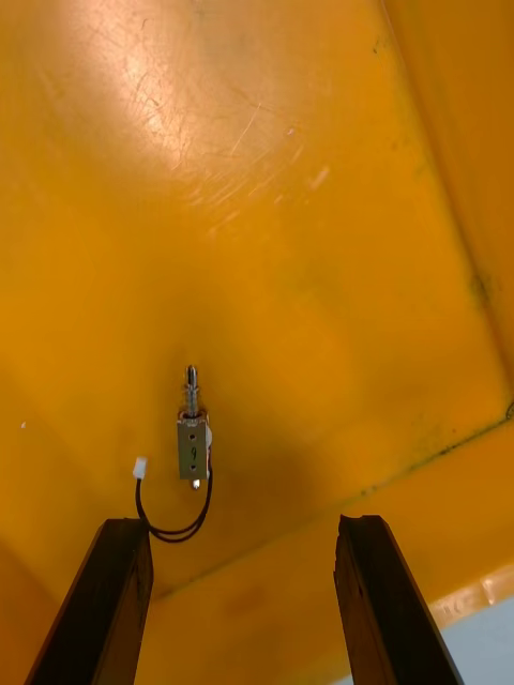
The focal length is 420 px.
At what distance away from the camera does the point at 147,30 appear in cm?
16.0

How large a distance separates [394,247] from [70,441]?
0.586 ft

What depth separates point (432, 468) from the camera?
22.6 cm

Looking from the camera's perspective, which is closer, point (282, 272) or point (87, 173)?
point (87, 173)

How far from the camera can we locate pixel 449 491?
0.21 metres

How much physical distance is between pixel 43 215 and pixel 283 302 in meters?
0.11

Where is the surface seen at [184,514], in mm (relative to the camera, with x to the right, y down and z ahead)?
(-32, 95, 218)

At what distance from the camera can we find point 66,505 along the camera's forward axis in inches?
8.19

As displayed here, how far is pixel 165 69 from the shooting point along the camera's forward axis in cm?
16.4

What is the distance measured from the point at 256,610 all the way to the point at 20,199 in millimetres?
212

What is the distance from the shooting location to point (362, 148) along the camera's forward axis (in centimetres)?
18.3

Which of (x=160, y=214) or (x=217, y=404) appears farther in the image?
(x=217, y=404)

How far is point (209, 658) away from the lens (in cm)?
18.8

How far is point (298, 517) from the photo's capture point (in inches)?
8.96

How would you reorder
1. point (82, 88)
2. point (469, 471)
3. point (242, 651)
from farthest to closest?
point (469, 471), point (242, 651), point (82, 88)

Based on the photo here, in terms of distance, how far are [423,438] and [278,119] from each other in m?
0.17

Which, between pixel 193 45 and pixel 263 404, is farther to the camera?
pixel 263 404

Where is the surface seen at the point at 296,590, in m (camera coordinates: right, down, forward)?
(0.023, 0.123, 0.199)

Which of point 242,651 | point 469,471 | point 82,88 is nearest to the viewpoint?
point 82,88

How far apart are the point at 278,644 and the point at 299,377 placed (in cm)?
11.7

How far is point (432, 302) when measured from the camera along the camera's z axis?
20.6 cm

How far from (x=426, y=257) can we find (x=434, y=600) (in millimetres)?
148

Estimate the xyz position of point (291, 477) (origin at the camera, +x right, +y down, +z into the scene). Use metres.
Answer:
(0.024, 0.077, 0.221)
